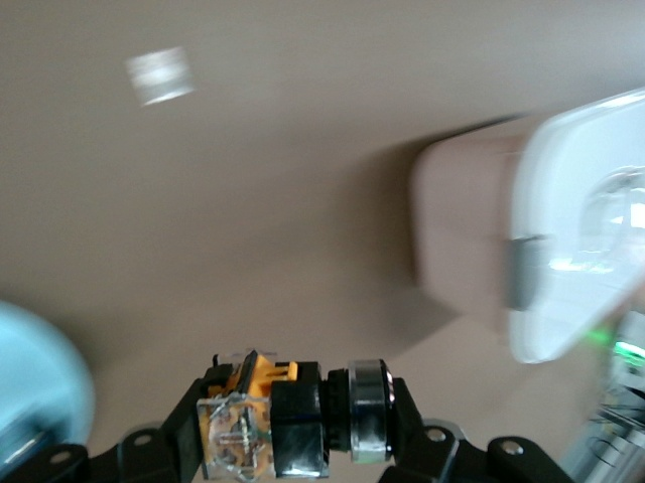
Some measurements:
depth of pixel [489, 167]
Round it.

Pixel [489, 167] appears at a camera distance of 33 centimetres.

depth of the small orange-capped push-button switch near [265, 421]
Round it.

The small orange-capped push-button switch near [265, 421] appears at a camera distance of 13 centimetres.

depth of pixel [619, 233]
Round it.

Pixel [619, 233] appears at a camera distance of 43 centimetres.

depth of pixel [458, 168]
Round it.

Pixel [458, 168] appears at a camera distance of 36 centimetres.

